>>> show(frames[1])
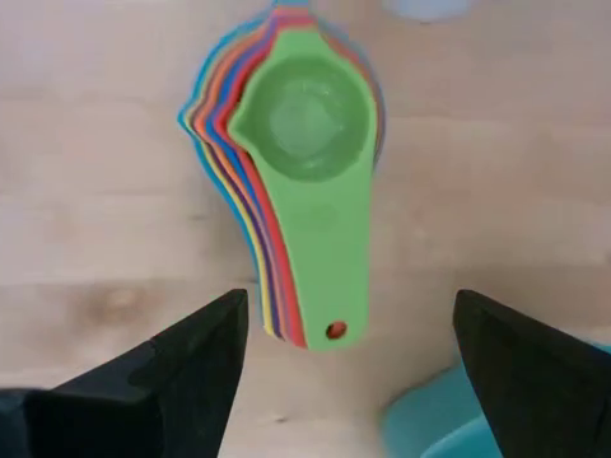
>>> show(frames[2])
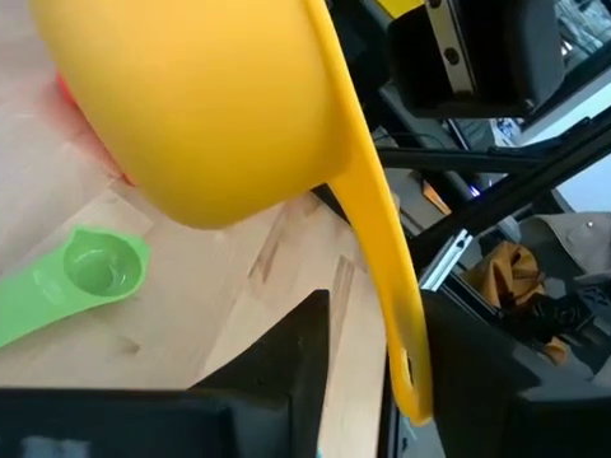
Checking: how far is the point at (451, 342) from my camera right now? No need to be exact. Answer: 3 inches.
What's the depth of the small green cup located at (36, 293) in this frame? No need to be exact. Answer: 10 inches.
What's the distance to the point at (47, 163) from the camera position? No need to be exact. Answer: 13 inches.
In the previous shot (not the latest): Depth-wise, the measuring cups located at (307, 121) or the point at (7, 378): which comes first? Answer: The measuring cups located at (307, 121).
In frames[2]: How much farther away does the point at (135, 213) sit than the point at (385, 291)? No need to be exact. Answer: 10 inches.
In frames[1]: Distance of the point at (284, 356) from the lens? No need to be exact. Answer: 10 inches.
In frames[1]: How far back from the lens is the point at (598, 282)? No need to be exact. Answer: 11 inches.
